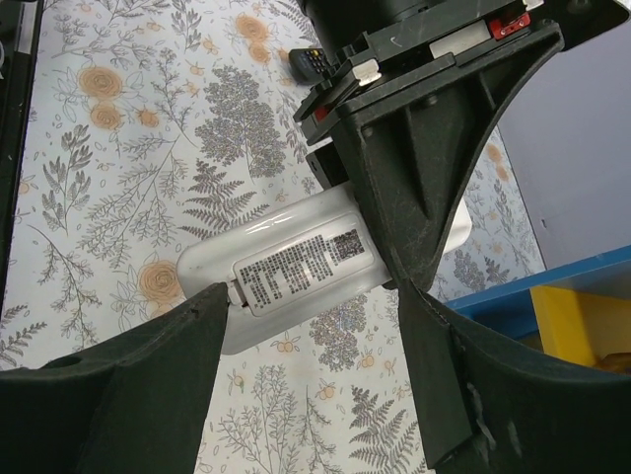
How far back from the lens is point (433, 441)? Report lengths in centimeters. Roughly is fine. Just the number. 11
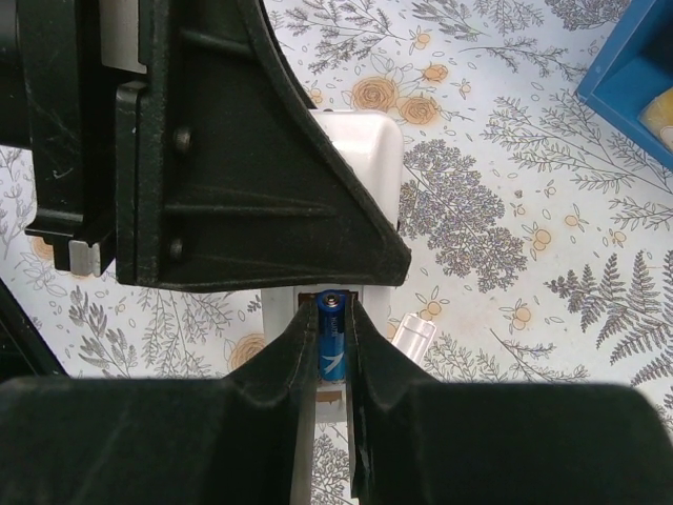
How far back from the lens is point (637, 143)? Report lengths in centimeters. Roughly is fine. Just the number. 31
